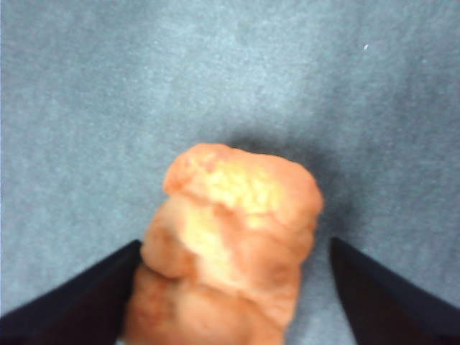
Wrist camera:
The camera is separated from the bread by ten centimetres.
